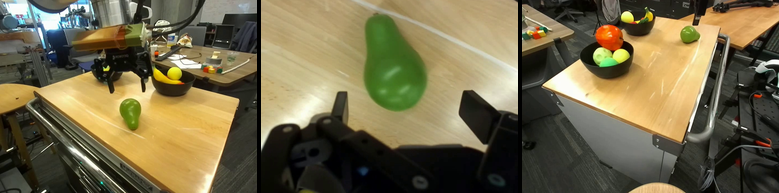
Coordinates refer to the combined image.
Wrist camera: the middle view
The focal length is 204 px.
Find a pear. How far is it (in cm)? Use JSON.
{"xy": [394, 73], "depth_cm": 17.7}
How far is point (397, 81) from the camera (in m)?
0.178
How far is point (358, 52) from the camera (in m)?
0.238
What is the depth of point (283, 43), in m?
0.247
